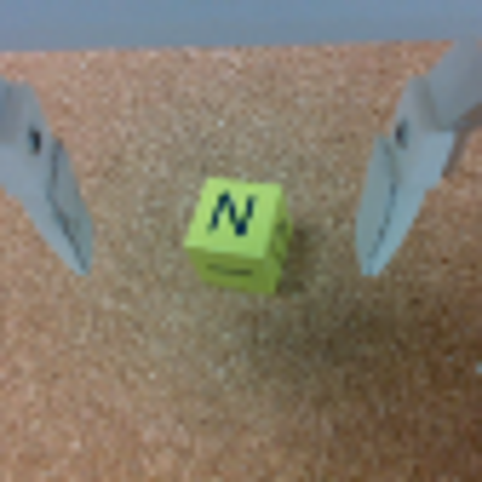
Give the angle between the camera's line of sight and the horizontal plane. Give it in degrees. 58°
